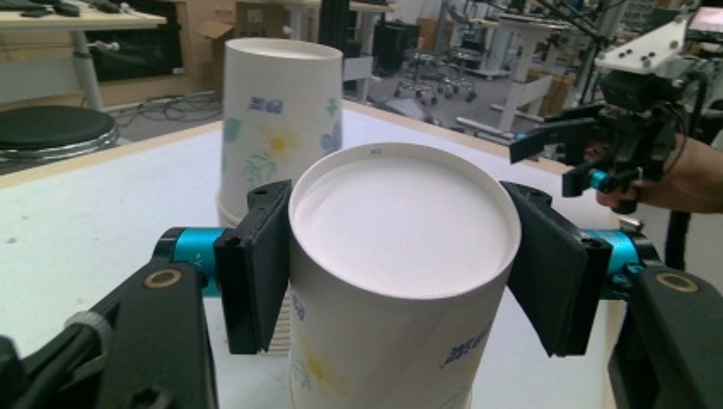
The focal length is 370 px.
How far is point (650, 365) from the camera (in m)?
0.067
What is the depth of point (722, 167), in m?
0.329
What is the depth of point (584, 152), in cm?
36.8
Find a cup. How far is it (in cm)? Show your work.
Location: (403, 217)
Edge pixels: (290, 276), (507, 276)
Size in pixels = 507 - 290 = 217 px
Real size: about 5.1 cm
Depth = focal length * real size / size in pixels = 370 * 5.1 / 217 = 8.7 cm
